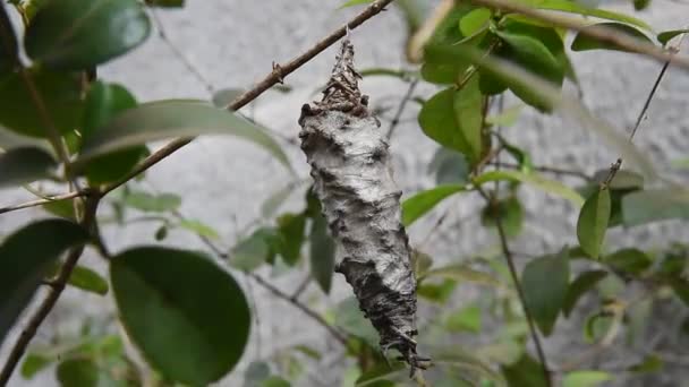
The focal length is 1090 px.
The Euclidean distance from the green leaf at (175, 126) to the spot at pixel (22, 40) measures 4.2cm.
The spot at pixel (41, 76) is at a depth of 19.3cm.
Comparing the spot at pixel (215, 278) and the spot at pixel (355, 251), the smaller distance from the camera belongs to the spot at pixel (215, 278).
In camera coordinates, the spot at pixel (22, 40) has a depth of 19.3cm.
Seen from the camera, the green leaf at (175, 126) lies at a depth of 17.0cm.
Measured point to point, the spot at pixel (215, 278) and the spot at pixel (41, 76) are 5.0cm apart.
